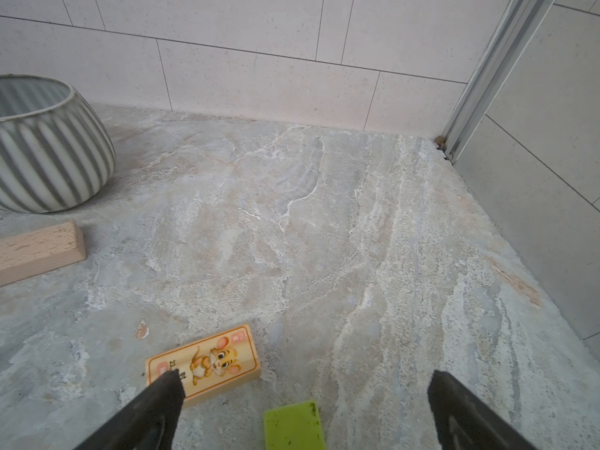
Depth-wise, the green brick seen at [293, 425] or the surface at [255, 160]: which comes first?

the green brick seen at [293, 425]

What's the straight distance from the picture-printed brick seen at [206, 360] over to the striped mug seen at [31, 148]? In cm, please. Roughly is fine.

~18 cm

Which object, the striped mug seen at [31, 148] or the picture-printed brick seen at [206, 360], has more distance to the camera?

the striped mug

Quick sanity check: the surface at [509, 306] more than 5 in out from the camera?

yes

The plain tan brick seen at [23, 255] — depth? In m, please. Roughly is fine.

~0.18 m

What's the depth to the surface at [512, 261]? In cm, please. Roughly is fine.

~25 cm

